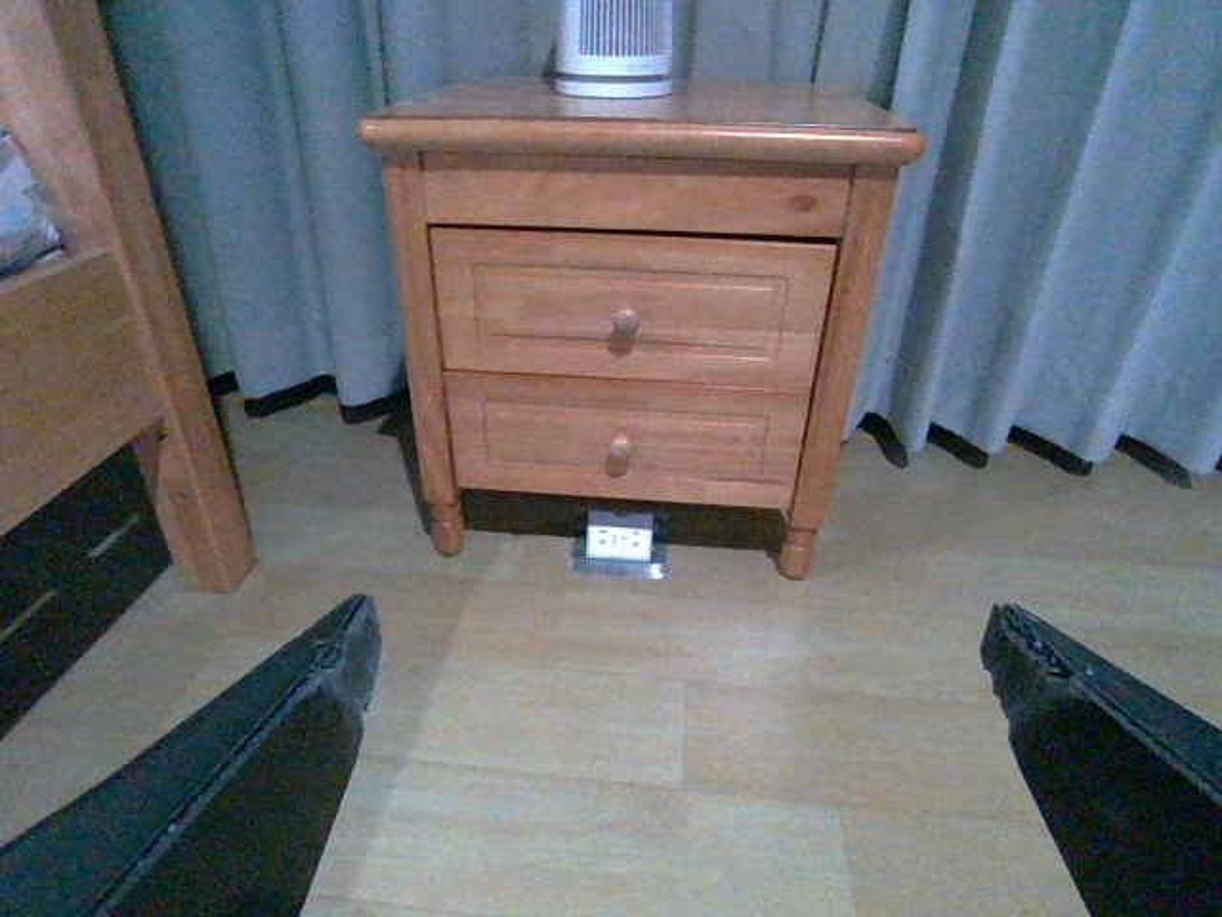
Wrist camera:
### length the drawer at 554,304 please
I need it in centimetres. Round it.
36

